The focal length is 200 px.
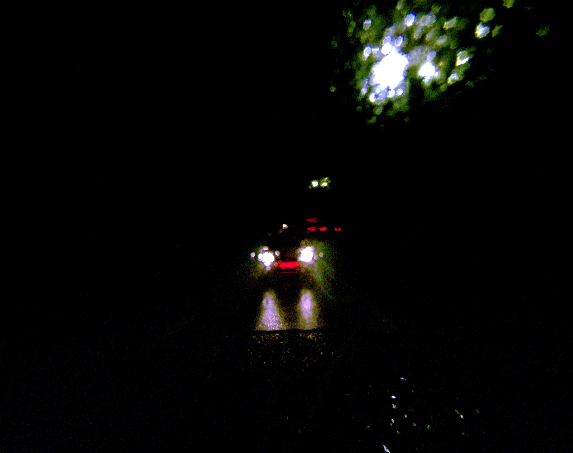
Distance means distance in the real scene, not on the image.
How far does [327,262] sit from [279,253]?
3703 mm

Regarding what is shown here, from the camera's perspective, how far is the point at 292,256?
19.8 feet

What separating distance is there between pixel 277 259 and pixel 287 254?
1.16 ft

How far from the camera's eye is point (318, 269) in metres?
7.92

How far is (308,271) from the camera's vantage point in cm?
606

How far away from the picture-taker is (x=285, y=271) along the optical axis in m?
5.84

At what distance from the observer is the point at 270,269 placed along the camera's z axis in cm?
590

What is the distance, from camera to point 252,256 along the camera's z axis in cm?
1221

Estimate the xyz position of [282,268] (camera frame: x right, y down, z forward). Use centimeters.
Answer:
(-14, 116, 587)

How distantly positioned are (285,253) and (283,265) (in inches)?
14.4

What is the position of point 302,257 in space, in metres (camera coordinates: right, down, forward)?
(0.45, 0.89, 6.19)

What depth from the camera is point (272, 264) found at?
6.12m

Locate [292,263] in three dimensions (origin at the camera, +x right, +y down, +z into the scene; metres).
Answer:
(0.13, 1.01, 5.89)

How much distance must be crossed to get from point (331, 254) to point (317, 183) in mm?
31197

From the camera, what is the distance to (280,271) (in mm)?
5823

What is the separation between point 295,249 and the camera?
5.95 meters
